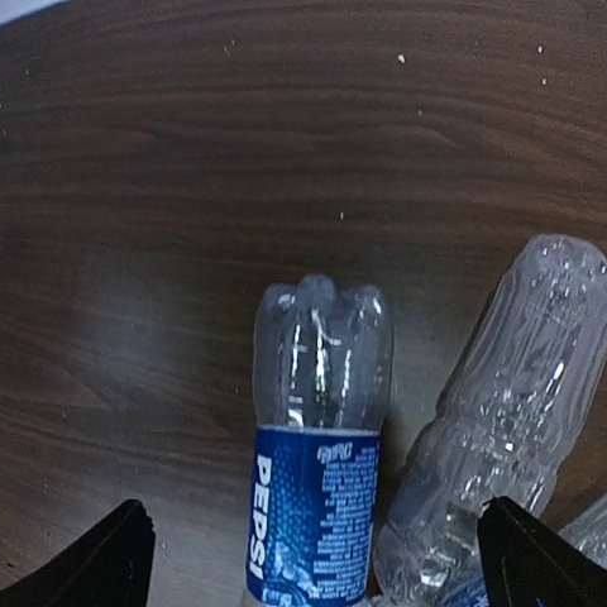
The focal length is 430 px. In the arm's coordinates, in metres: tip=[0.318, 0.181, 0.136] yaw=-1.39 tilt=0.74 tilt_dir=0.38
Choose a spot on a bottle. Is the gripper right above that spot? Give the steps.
Bottle: pixel (521, 392)
Going straight down, the gripper lands at: (348, 493)
Error right in the picture: about 0.076 m
Error up in the picture: about 0.037 m
Picture right, in the arm's axes = (cos(yaw), sin(yaw)) = (cos(-1.39), sin(-1.39)) = (0.180, -0.984)
Picture up, in the arm's axes = (-sin(yaw), cos(yaw)) = (0.984, 0.180)
Move = error right * picture right + error up * picture up = 0.076 * (0.180, -0.984) + 0.037 * (0.984, 0.180) = (0.050, -0.068) m
New position = tip + move = (0.318, 0.181) + (0.050, -0.068) = (0.368, 0.113) m
Length of the move = sqrt(0.050^2 + (-0.068)^2) = 0.084 m
Lined up (within 0.02 m)? 0.084 >= 0.02, so no
